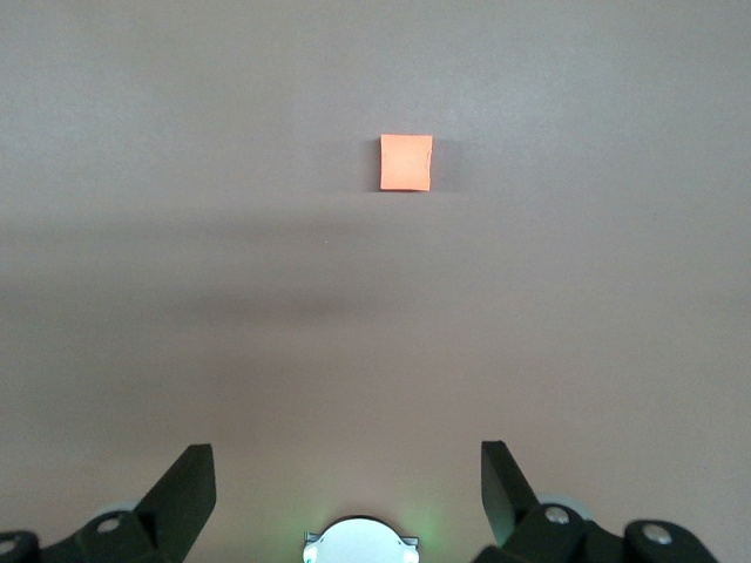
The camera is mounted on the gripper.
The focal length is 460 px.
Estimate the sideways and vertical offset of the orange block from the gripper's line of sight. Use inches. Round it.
right: 2 inches, then up: 7 inches

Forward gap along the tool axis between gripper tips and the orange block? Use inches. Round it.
16 inches

